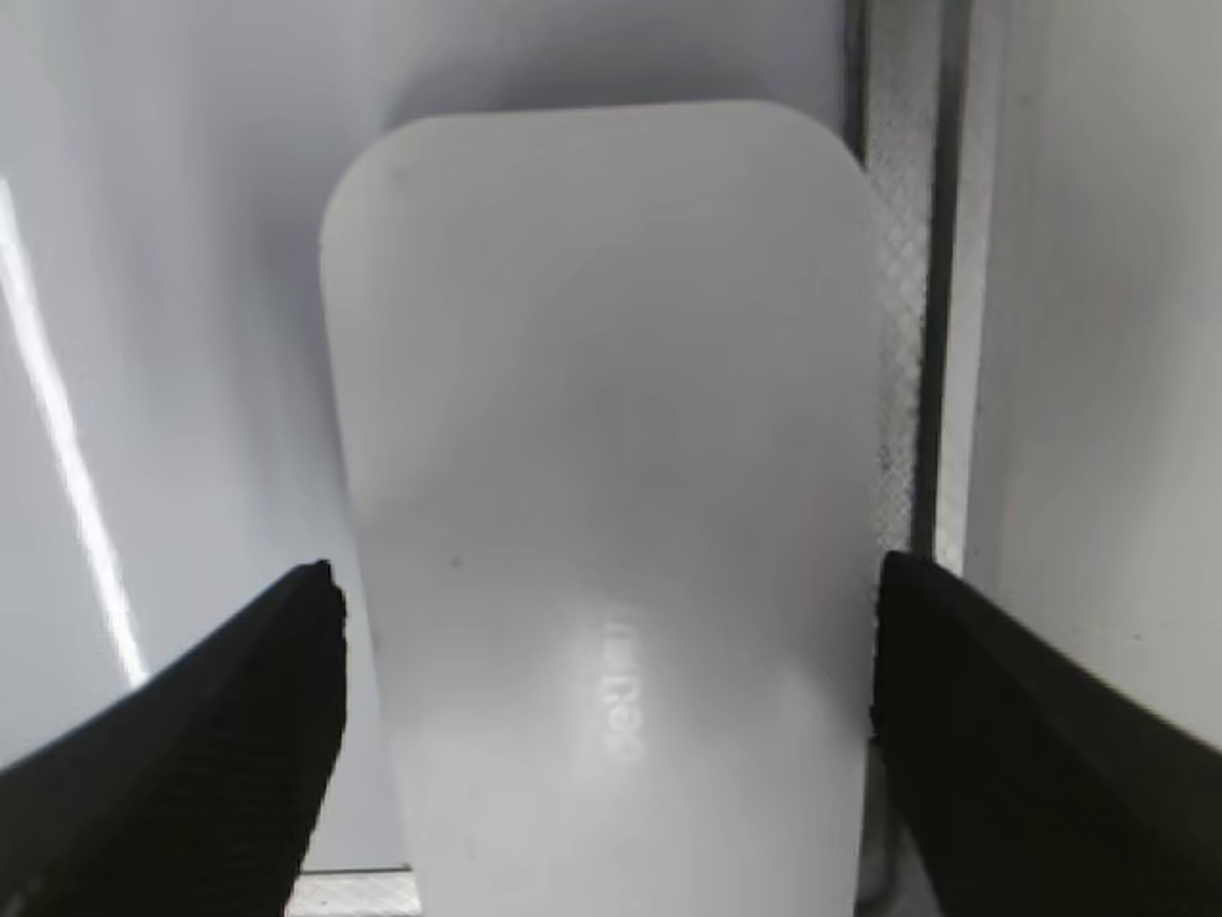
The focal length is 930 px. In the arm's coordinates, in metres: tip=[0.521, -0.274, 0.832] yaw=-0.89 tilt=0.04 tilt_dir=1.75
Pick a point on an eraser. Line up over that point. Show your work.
Eraser: pixel (611, 459)
Where the gripper would land: (606, 620)
Gap right in the picture ≈ 0.000 m
Gap up in the picture ≈ 0.023 m
Picture right, in the arm's axes = (cos(yaw), sin(yaw)) = (cos(-0.89), sin(-0.89)) = (0.629, -0.777)
Picture up, in the arm's axes = (-sin(yaw), cos(yaw)) = (0.777, 0.629)
Move = gap right × picture right + gap up × picture up = 0.000 × (0.629, -0.777) + 0.023 × (0.777, 0.629) = (0.018, 0.014) m
Target = tip + move = (0.521, -0.274) + (0.018, 0.014) = (0.539, -0.260) m
Distance to move = √(0.018² + 0.014²) = 0.023 m
Already lined up (within 0.02 m)? 0.023 ≥ 0.02, so no
